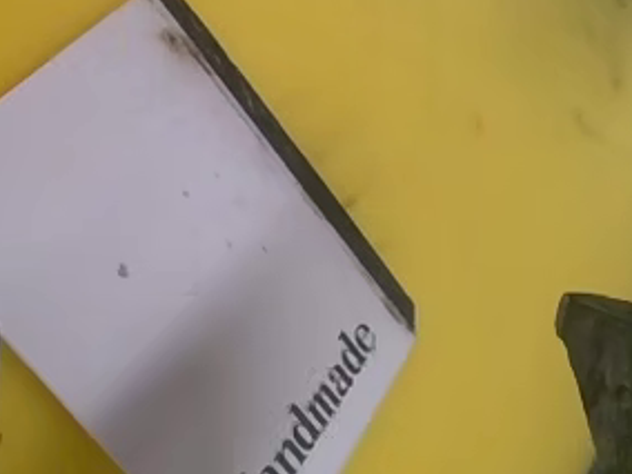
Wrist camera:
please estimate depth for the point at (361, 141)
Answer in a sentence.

The point at (361, 141) sits 19.0cm from the camera.

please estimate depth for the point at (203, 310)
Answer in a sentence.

The point at (203, 310) sits 14.2cm from the camera.

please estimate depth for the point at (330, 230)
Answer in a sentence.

The point at (330, 230) sits 16.9cm from the camera.

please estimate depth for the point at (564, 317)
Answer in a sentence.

The point at (564, 317) sits 11.0cm from the camera.

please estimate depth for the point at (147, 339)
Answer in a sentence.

The point at (147, 339) sits 13.3cm from the camera.

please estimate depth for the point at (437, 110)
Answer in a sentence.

The point at (437, 110) sits 21.3cm from the camera.

